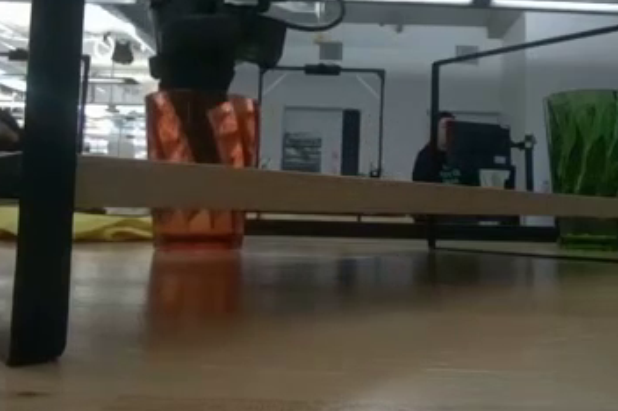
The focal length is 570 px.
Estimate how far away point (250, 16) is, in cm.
49.5
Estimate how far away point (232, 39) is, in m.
0.42
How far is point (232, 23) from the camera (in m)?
0.42
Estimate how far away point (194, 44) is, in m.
0.41
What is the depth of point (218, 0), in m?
0.49
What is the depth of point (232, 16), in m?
0.42
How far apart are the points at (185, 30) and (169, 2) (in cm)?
8.6
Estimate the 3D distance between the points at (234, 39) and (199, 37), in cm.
2.4
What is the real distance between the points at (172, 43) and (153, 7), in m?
0.10
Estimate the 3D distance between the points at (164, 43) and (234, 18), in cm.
5.3
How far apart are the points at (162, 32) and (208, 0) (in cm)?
9.6
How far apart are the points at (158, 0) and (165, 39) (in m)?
0.09
